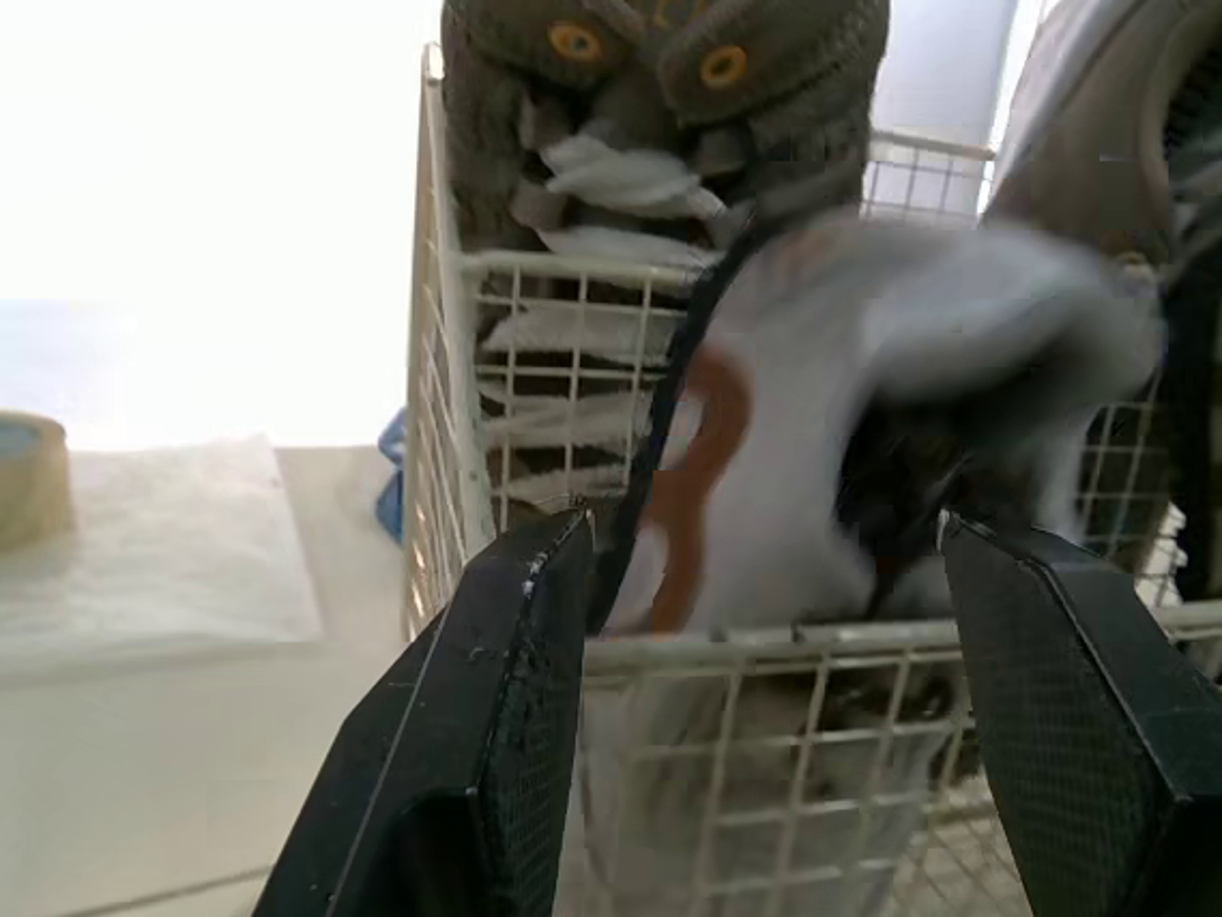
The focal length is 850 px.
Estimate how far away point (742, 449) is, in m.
0.13
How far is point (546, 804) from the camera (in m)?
0.07
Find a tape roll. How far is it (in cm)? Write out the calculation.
Position in the image: (35, 479)
Edges: (37, 417), (37, 540)
Size in the image = 540 - 417 = 123 px
Physical size: about 6.1 cm
Distance = focal length * physical size / size in the image = 850 * 6.1 / 123 = 42.2 cm
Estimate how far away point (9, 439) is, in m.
0.41
